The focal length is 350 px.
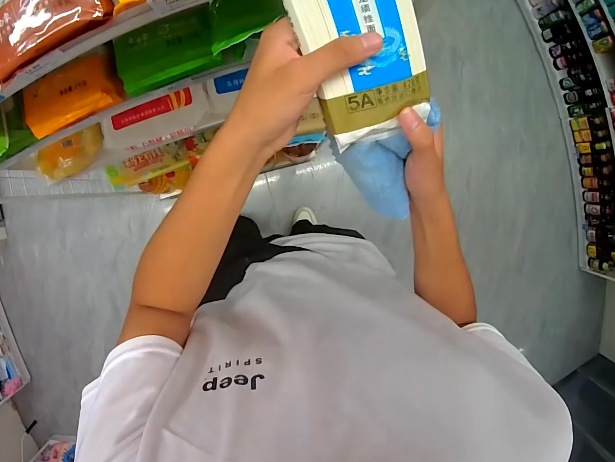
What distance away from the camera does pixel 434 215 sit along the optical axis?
34.5 centimetres

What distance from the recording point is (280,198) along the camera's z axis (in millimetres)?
1532

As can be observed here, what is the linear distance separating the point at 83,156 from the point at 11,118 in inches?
12.60

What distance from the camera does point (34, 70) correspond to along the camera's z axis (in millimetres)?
202

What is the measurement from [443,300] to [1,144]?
578mm

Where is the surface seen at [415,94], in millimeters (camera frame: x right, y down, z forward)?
(88, -104, 246)

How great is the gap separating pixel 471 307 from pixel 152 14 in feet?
1.59

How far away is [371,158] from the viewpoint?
0.30m

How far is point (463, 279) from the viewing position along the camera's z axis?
40.3 centimetres

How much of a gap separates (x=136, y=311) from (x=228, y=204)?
0.543 feet

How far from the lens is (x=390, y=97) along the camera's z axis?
244 mm

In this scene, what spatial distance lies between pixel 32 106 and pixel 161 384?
0.36m

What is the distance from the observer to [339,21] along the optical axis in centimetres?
20.3

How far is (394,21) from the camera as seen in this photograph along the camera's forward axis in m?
0.21

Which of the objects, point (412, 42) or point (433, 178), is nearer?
point (412, 42)

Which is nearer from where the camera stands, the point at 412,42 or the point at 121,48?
the point at 412,42

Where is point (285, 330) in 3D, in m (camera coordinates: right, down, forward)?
(-0.019, 0.094, 0.315)

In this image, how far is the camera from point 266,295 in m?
0.40

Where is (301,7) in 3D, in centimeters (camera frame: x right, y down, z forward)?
(0.4, -14.7, 19.4)

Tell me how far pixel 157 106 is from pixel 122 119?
0.256ft
